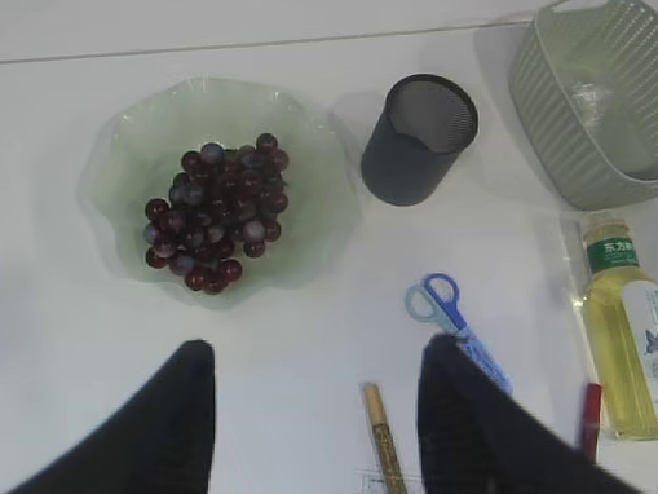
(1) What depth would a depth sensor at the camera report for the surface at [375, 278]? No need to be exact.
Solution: approx. 593 millimetres
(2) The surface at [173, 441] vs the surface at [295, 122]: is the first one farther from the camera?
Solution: no
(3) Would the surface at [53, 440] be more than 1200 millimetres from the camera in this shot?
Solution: no
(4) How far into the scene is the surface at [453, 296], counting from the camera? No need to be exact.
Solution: approx. 599 millimetres
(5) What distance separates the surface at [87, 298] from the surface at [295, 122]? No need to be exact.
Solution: approx. 242 millimetres
